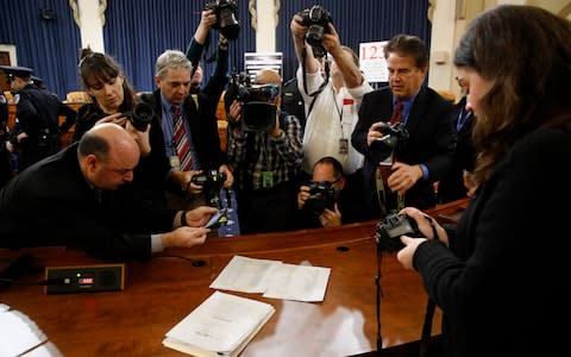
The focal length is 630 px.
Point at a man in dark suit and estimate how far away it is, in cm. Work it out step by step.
Pixel: (418, 130)
Endpoints: (399, 208), (408, 37)
Size in pixels = √((408 − 399)² + (208 − 37)²) = 171 px
Actual size ≈ 82.4 cm
Distance from the camera = focal length × actual size / size in pixels = 630 × 82.4 / 171 = 303.6 cm
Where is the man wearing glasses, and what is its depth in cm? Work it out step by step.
Pixel: (330, 196)
Endpoints: (324, 226), (336, 158)
Size in pixels = √((336 − 324)² + (226 − 158)²) = 69 px
Actual size ≈ 34.2 cm
Distance from the camera = focal length × actual size / size in pixels = 630 × 34.2 / 69 = 312.3 cm
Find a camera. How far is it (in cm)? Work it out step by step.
Pixel: (253, 102)
Endpoints: (232, 75), (273, 129)
Size in pixels = √((273 − 232)² + (129 − 75)²) = 68 px
Actual size ≈ 32.7 cm
Distance from the camera = focal length × actual size / size in pixels = 630 × 32.7 / 68 = 303.0 cm
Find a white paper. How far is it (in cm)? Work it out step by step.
Pixel: (245, 275)
Endpoints: (212, 282), (281, 262)
Size in pixels = √((281 − 212)² + (282 − 262)²) = 72 px
Actual size ≈ 27.5 cm
Distance from the camera = focal length × actual size / size in pixels = 630 × 27.5 / 72 = 240.6 cm
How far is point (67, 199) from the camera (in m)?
2.436
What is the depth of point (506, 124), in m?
1.670
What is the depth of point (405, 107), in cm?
308.1
